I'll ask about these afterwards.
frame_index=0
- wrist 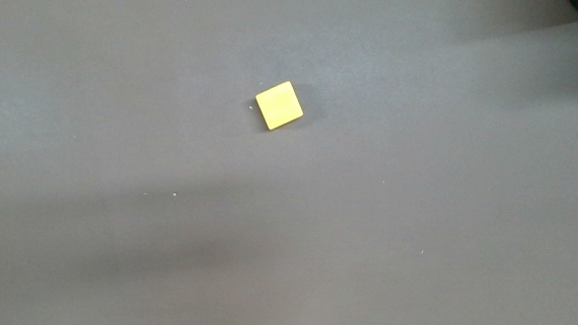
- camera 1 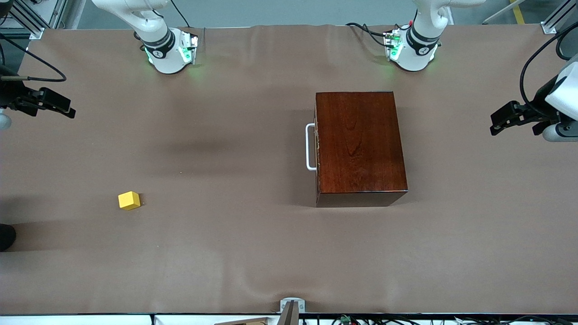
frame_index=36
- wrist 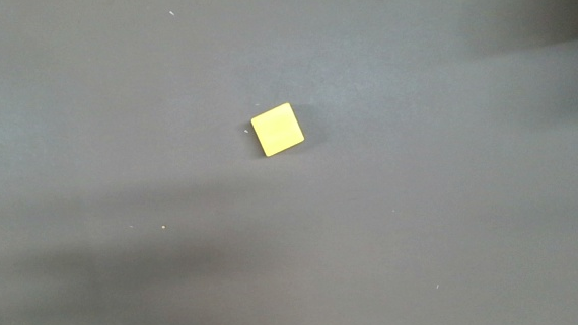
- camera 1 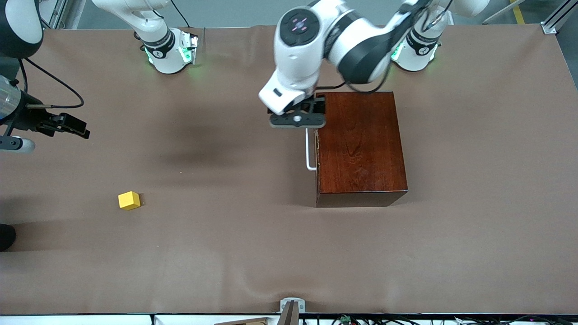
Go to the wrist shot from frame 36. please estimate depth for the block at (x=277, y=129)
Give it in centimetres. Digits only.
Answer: 46.4
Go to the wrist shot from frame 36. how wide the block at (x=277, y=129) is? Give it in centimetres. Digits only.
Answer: 5.4
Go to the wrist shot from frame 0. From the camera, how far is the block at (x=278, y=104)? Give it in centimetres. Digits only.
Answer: 51.8
